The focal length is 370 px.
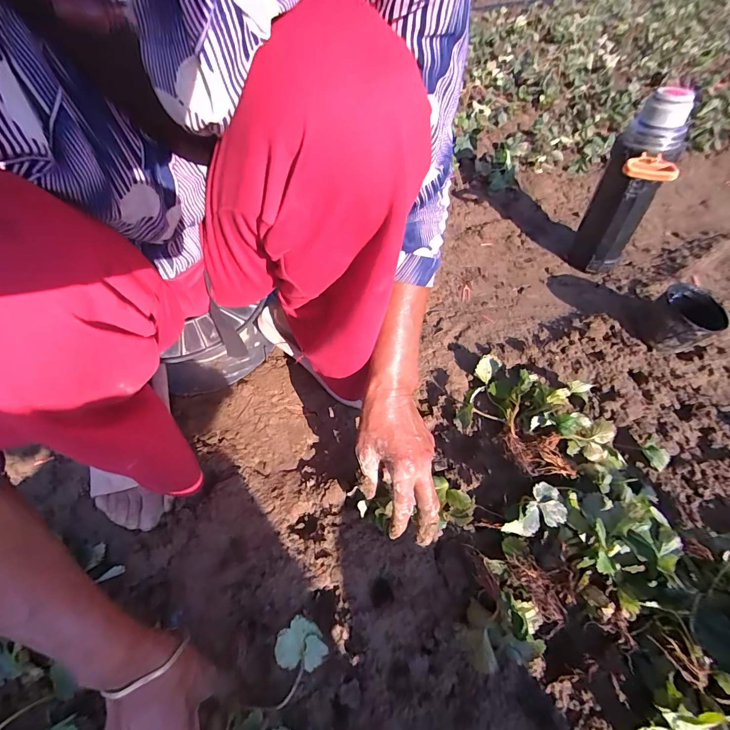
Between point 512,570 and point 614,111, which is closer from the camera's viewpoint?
point 512,570

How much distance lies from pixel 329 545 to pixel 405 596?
9.9 cm

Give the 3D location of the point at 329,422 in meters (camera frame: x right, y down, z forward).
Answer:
(-0.052, 0.083, 0.537)

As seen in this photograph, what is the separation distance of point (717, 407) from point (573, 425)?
0.887ft

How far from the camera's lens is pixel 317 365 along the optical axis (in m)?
0.467

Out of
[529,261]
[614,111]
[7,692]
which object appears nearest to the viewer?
[7,692]

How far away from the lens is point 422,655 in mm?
370

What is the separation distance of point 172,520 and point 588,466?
500 millimetres

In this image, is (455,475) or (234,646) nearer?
(234,646)

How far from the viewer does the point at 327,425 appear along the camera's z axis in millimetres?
536

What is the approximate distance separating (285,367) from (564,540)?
0.427 metres

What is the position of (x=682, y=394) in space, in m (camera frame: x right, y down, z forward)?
(0.476, 0.044, 0.556)

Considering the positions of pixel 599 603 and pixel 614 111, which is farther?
pixel 614 111

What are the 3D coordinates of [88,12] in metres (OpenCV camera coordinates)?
(-0.102, -0.130, 0.137)

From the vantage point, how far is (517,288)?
2.283ft

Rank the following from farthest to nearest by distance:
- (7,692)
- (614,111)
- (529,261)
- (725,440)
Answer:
(614,111)
(529,261)
(725,440)
(7,692)

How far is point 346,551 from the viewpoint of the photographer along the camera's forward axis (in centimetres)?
42.6

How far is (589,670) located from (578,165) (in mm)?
986

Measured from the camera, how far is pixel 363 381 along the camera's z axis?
463mm

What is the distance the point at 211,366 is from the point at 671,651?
63.0 centimetres

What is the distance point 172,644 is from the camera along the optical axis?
0.996 feet

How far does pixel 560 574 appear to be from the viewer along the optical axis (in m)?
0.379

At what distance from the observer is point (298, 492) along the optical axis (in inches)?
18.40
